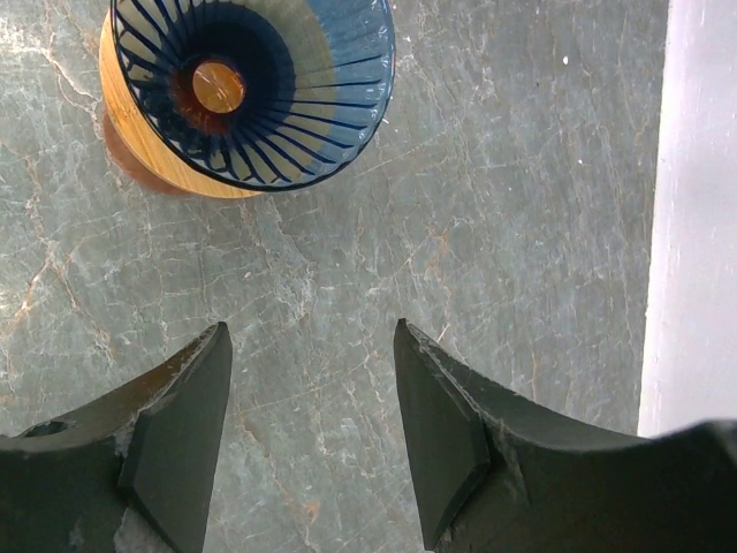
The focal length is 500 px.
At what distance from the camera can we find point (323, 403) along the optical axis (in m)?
0.411

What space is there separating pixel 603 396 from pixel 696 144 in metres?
0.296

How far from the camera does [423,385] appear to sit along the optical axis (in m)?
0.112

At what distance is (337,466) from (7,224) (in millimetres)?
312

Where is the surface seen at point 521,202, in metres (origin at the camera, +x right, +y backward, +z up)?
(0.143, -0.490, 0.071)

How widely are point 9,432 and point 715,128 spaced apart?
0.702 metres

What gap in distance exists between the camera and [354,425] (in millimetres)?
430

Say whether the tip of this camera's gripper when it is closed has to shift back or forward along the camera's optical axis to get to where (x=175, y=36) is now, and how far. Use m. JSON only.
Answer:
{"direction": "forward", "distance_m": 0.044}

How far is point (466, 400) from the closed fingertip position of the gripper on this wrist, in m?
0.069

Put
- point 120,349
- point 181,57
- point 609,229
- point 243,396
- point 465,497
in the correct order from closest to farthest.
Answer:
point 465,497, point 181,57, point 120,349, point 243,396, point 609,229

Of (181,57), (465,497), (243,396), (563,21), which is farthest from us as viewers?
(563,21)

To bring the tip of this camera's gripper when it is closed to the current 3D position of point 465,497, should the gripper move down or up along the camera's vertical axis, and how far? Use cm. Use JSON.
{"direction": "down", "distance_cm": 1.8}

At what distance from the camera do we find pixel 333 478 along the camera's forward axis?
1.401 feet

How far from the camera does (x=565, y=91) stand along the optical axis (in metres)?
0.499

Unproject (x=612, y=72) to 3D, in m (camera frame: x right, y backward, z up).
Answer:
(0.244, -0.528, 0.207)

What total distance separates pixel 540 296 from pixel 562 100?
19.1cm

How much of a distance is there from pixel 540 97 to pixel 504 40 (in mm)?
65

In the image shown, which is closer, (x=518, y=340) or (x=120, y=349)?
(x=120, y=349)

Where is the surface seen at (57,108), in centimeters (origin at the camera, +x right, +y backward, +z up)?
(-19.2, -28.7, 10.3)

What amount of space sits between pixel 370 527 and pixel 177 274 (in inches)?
11.47

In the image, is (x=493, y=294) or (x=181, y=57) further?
(x=493, y=294)

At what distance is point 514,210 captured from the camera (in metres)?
0.487

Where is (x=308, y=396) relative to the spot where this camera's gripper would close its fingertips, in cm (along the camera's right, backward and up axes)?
(-3.3, -25.5, -8.1)

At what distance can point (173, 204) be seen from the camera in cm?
33.0

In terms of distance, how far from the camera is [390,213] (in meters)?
0.419

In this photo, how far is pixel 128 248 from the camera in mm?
319
